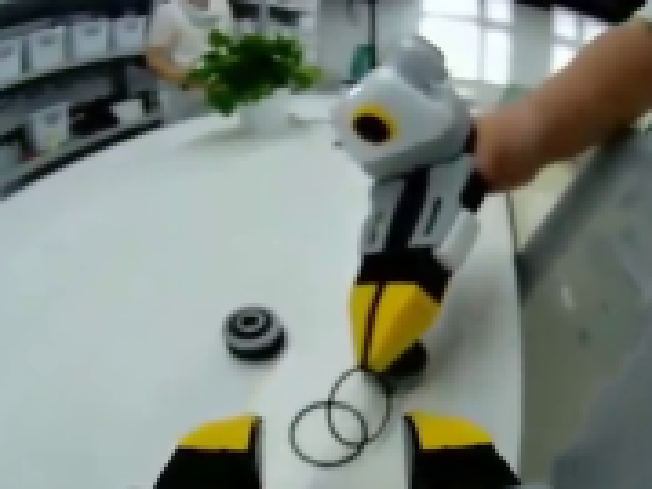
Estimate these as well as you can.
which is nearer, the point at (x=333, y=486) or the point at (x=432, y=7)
point at (x=333, y=486)

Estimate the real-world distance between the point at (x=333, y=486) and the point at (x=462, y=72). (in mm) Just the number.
5188

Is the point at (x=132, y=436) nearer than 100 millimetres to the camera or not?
No

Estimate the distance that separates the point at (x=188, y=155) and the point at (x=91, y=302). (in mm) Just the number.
541

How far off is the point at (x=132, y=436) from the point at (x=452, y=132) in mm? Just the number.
266

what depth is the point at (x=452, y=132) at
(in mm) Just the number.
175

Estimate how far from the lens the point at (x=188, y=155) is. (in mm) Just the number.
725

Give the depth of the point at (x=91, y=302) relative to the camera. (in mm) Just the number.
265

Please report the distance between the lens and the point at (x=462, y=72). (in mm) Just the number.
4128

